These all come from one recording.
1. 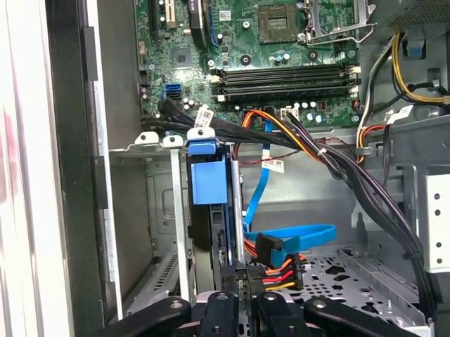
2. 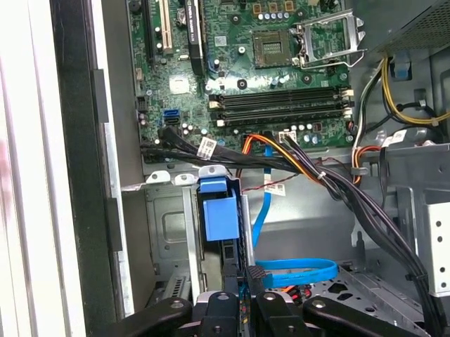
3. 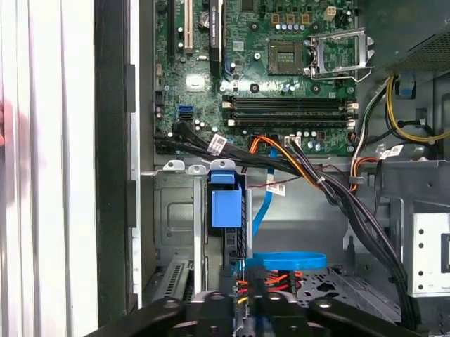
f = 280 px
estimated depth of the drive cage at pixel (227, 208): 0.196 m.
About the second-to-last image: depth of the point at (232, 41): 0.317 m.
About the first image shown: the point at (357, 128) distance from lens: 0.316 m.
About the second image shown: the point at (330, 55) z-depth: 0.308 m.
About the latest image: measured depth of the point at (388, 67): 0.301 m.
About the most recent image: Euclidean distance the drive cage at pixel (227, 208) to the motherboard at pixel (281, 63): 0.222 m.
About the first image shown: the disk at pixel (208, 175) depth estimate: 0.175 m.
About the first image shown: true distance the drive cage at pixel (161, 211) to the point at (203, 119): 0.137 m.
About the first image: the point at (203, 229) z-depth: 0.181 m.
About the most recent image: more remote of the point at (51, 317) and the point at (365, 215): The point at (51, 317).
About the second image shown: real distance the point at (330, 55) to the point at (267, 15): 0.083 m.
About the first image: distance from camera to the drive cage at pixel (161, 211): 0.329 m.
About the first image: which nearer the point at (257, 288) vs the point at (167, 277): The point at (257, 288).
